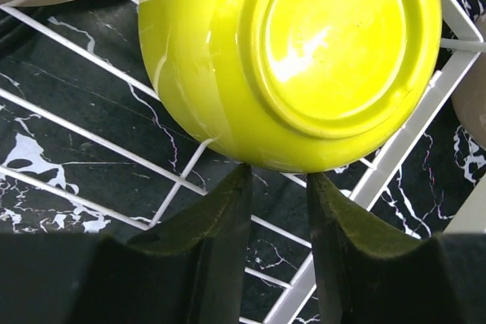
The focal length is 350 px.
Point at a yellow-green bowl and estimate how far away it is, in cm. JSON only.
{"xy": [290, 17], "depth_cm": 9.6}
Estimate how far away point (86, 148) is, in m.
0.18
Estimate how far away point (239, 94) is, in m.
0.10
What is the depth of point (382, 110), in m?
0.11
